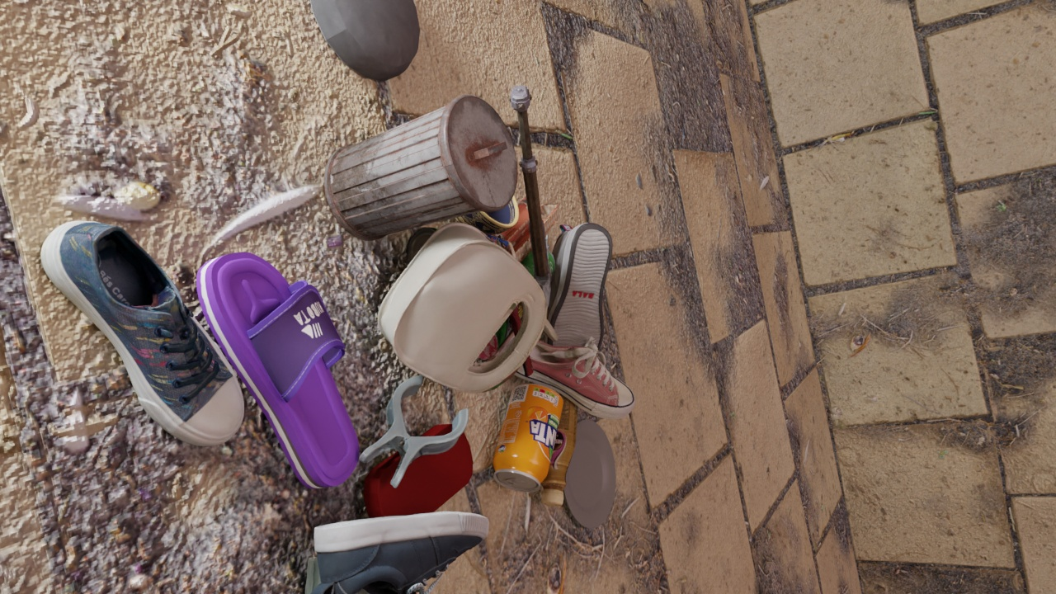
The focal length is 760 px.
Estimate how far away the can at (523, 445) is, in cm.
108.8
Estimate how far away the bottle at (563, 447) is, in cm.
116.1
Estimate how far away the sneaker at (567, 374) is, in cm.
115.3
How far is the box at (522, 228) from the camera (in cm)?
116.7
